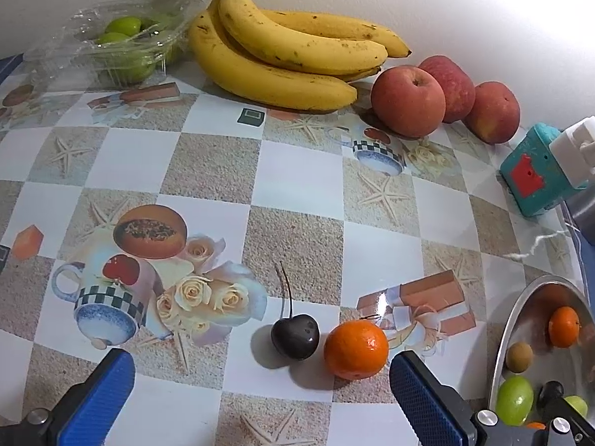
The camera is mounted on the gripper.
(1) Is the width of the dark cherry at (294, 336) greater than 1 centimetre?
[A] Yes
[B] No
Solution: A
(2) Tell me the move, in the camera's own directions (left/right, up/down, forward/back), that brings the dark cherry at (294, 336) to where the orange at (355, 350) is.
[A] left: 3.2 centimetres, down: 0.6 centimetres, back: 1.2 centimetres
[B] right: 3.2 centimetres, down: 0.6 centimetres, back: 1.2 centimetres
Solution: B
